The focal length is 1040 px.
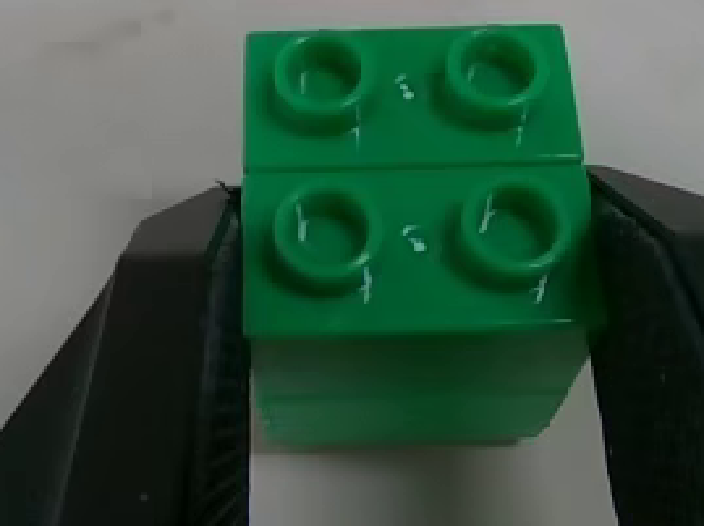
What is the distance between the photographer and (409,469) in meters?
0.11

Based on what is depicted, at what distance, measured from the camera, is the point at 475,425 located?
0.358 ft

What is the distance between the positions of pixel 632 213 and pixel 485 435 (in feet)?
0.11

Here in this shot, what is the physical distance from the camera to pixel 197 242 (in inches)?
3.28

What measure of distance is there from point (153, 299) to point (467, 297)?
0.092 feet

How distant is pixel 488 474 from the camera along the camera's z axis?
0.361 ft

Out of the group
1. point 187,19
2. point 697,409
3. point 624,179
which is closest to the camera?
point 697,409

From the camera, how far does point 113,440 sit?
0.07 m

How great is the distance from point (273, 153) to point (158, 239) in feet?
0.05

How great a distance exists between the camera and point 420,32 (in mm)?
101

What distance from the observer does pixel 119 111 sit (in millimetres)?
132

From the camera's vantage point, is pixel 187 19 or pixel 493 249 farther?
pixel 187 19

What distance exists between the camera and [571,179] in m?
0.10

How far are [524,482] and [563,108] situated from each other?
0.04 m

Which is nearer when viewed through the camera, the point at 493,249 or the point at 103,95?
the point at 493,249

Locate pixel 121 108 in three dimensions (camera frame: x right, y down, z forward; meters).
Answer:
(-0.030, -0.020, 0.132)

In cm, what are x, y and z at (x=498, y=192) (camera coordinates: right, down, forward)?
(1.3, -0.6, 9.2)

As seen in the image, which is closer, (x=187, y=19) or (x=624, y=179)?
(x=624, y=179)

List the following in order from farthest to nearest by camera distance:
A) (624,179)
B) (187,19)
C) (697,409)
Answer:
(187,19), (624,179), (697,409)

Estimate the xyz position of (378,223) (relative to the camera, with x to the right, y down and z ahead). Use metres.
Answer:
(0.002, -0.004, 0.090)

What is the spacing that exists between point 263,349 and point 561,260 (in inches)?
1.06

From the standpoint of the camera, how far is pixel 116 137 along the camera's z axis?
130mm
